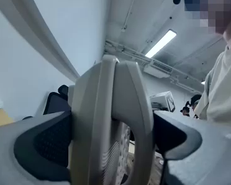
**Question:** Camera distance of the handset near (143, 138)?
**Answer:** ~91 millimetres

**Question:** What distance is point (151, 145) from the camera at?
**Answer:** ~90 millimetres

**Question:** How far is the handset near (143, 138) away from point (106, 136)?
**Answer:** ~36 millimetres

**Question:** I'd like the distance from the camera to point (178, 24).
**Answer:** ~1597 millimetres

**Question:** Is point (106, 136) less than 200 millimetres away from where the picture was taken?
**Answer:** Yes

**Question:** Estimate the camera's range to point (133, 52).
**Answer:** ~3063 millimetres

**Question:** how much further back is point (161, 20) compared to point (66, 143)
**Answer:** ~1540 millimetres

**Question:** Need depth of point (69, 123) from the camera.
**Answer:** ~109 millimetres

